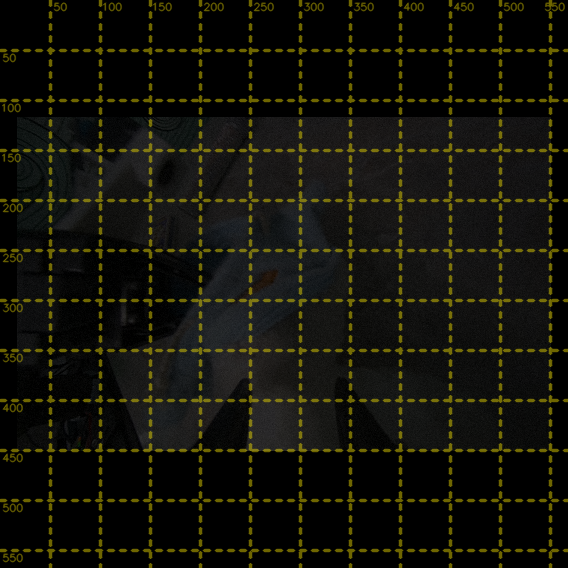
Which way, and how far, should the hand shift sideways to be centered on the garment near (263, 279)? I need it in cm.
Left: 1.6 centimeters

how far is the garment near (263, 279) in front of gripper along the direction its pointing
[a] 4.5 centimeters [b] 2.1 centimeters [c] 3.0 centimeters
[a] 4.5 centimeters

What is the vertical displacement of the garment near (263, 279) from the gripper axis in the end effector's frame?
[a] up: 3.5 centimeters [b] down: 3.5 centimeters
[a] up: 3.5 centimeters

